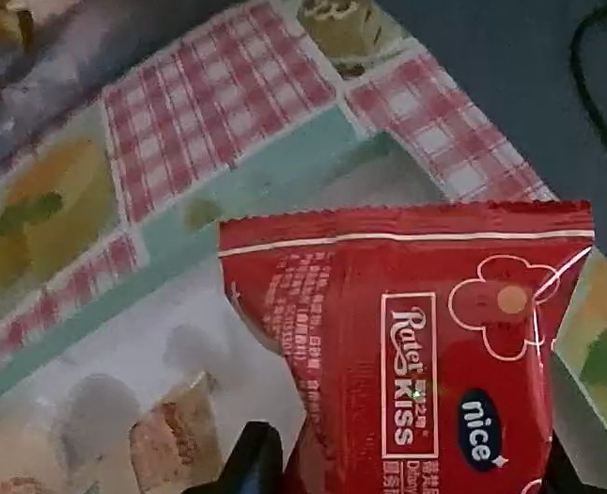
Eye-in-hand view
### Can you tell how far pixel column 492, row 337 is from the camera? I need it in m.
0.089

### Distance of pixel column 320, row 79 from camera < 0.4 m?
Yes

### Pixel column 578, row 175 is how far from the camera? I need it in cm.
21.2

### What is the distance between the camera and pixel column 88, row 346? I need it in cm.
24.8

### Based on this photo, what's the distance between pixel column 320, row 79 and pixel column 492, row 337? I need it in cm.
22.3

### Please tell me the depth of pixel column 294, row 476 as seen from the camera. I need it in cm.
9.9

